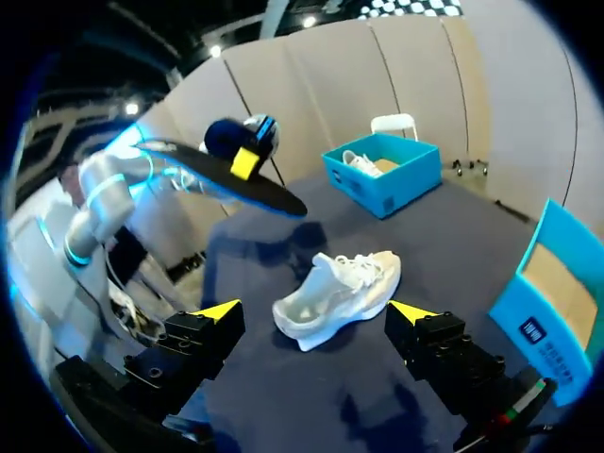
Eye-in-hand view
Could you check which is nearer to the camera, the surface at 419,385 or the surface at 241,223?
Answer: surface at 419,385
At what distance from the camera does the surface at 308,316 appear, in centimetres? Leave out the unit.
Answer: 35.5
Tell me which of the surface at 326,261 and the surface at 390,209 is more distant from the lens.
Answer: surface at 390,209
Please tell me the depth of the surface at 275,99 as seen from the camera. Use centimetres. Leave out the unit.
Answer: 143.2
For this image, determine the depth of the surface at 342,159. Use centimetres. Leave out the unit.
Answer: 81.2
